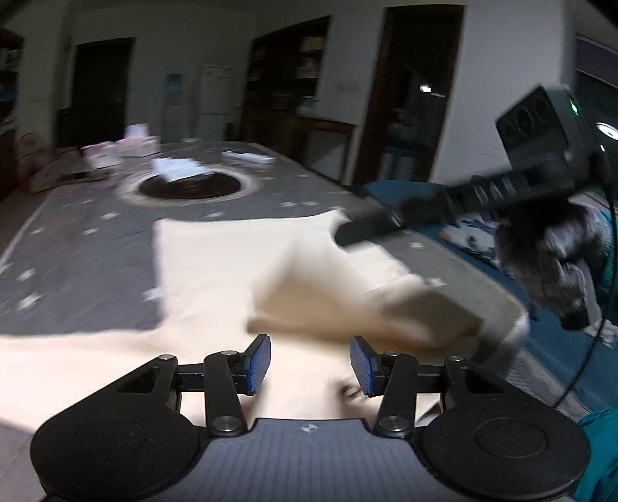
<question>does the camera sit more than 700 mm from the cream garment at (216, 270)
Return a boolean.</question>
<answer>false</answer>
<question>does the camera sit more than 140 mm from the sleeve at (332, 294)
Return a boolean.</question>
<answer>true</answer>
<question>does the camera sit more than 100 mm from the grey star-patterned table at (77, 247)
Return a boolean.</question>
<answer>true</answer>
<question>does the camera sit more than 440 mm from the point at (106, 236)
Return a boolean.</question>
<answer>false</answer>
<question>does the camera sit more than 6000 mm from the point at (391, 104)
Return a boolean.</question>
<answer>false</answer>
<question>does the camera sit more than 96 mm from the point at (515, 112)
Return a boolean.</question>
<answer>true</answer>
